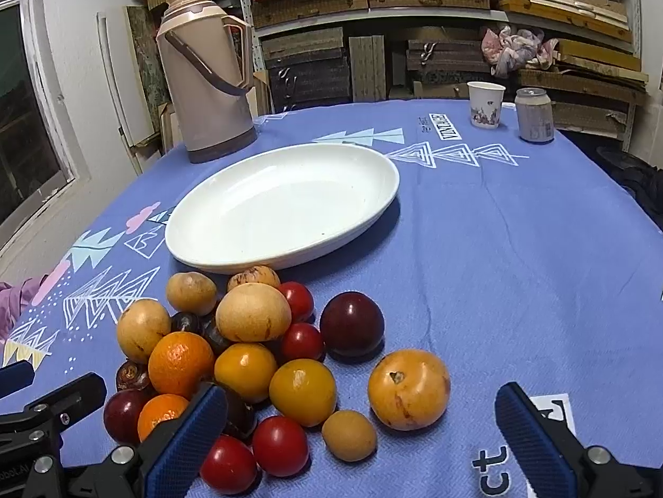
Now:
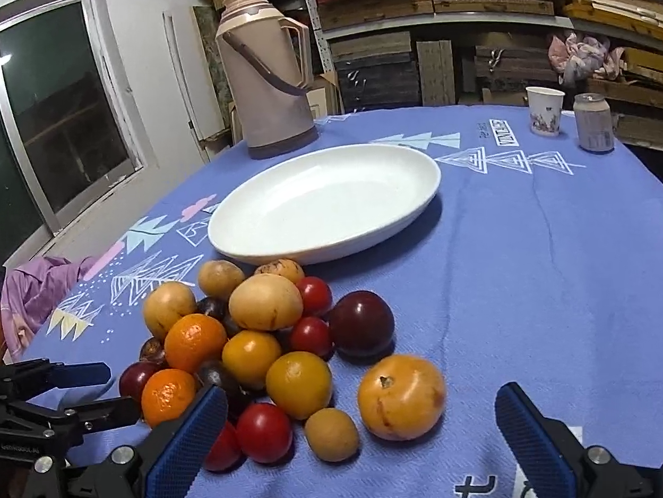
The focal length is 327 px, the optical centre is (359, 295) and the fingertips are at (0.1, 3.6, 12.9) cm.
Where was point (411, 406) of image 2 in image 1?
[427, 396]
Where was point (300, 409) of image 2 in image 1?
[311, 416]
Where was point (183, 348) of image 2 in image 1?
[172, 371]
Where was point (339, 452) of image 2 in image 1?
[363, 451]
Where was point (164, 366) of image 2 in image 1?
[152, 393]
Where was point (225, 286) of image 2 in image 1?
[199, 299]
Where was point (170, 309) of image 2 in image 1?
[148, 330]
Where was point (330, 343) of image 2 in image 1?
[322, 347]
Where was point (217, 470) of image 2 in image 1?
[238, 493]
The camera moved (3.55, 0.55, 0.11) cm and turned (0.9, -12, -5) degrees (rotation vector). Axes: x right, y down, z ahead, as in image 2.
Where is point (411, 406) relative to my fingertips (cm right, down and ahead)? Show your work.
In image 1: (427, 396)
Lens distortion: small
Corrected for the turn = (427, 396) rotated by (-0.9, 12, 5) degrees = (493, 418)
Shift in x = 493 - 411 = 82 px
Pixels from centre = 493 - 359 = 134 px
Depth = (focal length · move right - pixels from centre · move ahead) / shift = (327 · 3.55 - 134 · 0.11) / 82 = (1160.85 - 14.74) / 82 = 1146.11 / 82 = 14.0 cm
Right of the camera ≈ 2.4 cm
Down from the camera ≈ 5.0 cm
From the fingertips = (right, down, depth) - fingertips = (2.4, 5.0, 14.0) - (0.1, 3.6, 12.9) = (2.3, 1.4, 1.1) cm
Between the fingers? maybe
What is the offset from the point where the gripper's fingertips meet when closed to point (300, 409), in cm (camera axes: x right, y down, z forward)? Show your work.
In image 1: (311, 416)
Lens distortion: small
Corrected for the turn = (311, 416) rotated by (-0.9, 12, 5) degrees = (369, 419)
Shift in x = 369 - 300 = 69 px
Pixels from centre = 369 - 359 = 10 px
Depth = (focal length · move right - pixels from centre · move ahead) / shift = (327 · 3.55 - 10 · 0.11) / 69 = (1160.85 - 1.1) / 69 = 1159.75 / 69 = 16.8 cm
Right of the camera ≈ -3.2 cm
Down from the camera ≈ 6.2 cm
From the fingertips = (right, down, depth) - fingertips = (-3.2, 6.2, 16.8) - (0.1, 3.6, 12.9) = (-3.3, 2.6, 3.9) cm
Between the fingers? no
